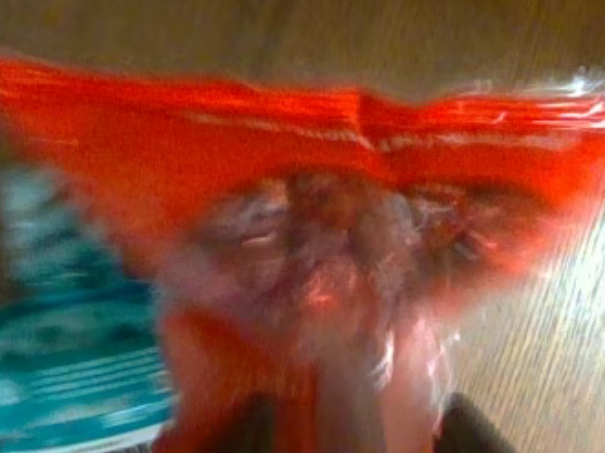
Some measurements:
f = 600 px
estimated depth of the surface at (125,324) (inches) = 7.1
the surface at (567,108) distance to camera (inches) = 8.8
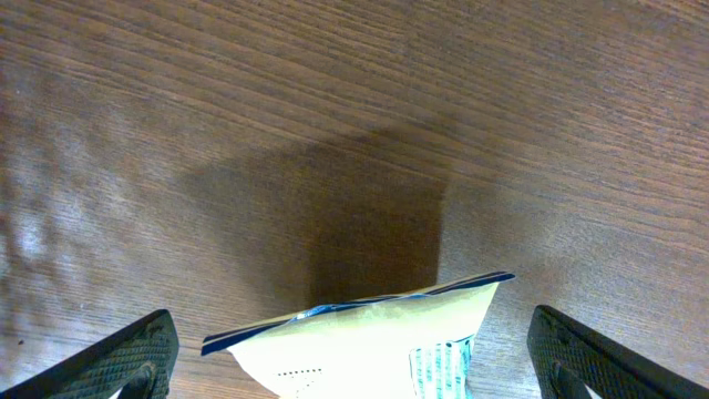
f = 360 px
estimated depth of the surface at (430,156) (inches) = 7.4
the surface at (293,350) distance to camera (inches) = 6.3
